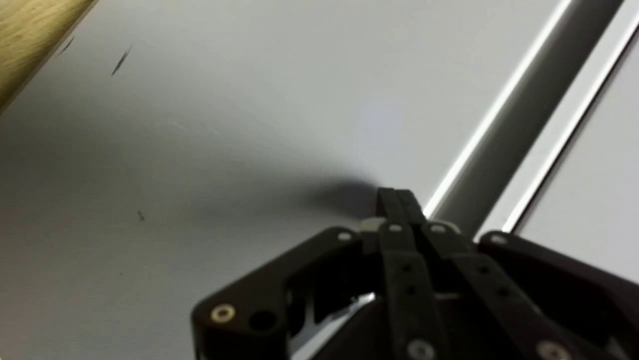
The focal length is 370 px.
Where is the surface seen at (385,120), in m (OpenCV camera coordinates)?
(0.031, -0.029, 0.178)

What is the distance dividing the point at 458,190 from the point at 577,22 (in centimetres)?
11.3

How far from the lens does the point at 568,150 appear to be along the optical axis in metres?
0.184

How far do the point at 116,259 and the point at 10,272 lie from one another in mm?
43

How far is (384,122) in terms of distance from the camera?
17.8 centimetres

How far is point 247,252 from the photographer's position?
16.6 cm

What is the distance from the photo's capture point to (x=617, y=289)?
0.306 feet

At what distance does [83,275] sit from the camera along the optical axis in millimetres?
160

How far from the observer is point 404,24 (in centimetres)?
18.6

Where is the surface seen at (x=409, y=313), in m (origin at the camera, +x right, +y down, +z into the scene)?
(0.019, 0.029, 0.081)

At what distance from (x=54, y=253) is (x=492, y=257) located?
0.576ft

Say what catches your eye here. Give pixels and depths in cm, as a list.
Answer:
- smooth white bottom drawer [239,115]: 17.3 cm

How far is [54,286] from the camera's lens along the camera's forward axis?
0.158 metres

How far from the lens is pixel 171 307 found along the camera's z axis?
0.161 meters

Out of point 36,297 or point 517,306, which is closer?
point 517,306

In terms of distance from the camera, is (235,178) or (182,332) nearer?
(182,332)

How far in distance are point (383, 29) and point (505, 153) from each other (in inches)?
3.44
